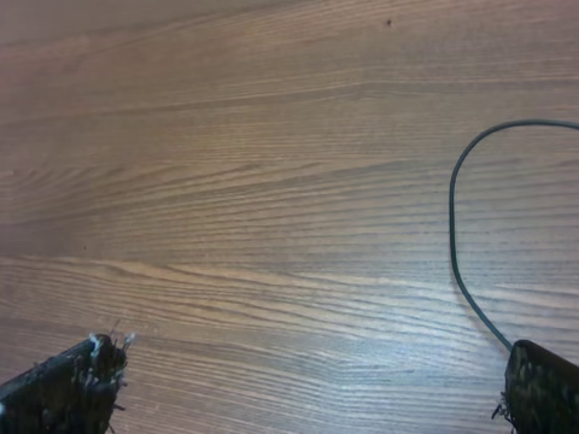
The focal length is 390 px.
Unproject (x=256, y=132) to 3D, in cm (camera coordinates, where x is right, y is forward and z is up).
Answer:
(-3.7, 45.8, 9.9)

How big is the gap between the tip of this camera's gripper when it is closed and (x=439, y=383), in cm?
25.0

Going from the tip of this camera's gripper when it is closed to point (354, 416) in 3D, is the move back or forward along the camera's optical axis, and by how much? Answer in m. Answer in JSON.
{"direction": "forward", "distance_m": 0.214}

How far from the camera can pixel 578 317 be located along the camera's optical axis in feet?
0.925

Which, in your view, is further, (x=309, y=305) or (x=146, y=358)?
(x=146, y=358)

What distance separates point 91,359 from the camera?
8.6cm

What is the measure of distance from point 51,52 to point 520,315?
30.19 inches

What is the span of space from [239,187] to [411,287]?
21.2 cm

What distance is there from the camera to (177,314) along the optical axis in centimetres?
39.7

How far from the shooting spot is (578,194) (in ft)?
1.035

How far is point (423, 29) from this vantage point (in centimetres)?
44.0

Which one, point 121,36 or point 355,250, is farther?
point 121,36

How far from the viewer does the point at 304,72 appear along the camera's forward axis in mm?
471

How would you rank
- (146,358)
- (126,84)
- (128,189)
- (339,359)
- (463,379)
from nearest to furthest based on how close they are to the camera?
(463,379)
(339,359)
(146,358)
(128,189)
(126,84)

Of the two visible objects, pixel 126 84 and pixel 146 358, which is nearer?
pixel 146 358

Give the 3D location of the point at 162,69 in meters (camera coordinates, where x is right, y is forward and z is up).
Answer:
(-0.177, 0.559, 0.207)

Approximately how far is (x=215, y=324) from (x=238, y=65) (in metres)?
0.329

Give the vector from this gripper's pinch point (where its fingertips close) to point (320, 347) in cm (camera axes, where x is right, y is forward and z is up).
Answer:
(2.0, 24.4, -7.9)

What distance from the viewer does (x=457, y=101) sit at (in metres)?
0.389

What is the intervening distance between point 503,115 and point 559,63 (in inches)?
3.19

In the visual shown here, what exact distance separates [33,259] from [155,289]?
0.604 feet

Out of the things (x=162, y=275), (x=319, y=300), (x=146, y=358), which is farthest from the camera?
(x=162, y=275)

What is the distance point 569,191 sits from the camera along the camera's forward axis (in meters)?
0.319

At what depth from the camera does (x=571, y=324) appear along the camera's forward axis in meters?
0.282

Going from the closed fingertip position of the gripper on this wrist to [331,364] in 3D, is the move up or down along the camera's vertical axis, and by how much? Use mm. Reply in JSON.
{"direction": "down", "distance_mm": 91}

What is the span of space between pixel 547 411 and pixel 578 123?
0.361 meters

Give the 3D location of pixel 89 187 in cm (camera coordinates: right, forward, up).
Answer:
(-24.9, 50.9, 3.7)
